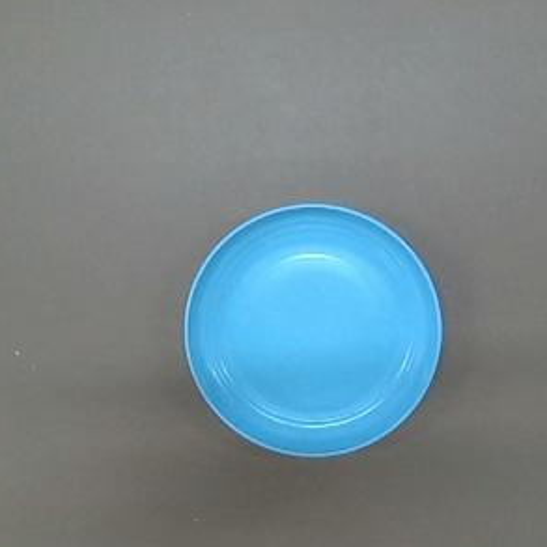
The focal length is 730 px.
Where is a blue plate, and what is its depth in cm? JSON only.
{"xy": [310, 316], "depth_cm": 57.1}
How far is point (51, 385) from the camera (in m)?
0.59
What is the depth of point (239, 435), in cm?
59.2
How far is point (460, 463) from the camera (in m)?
0.59
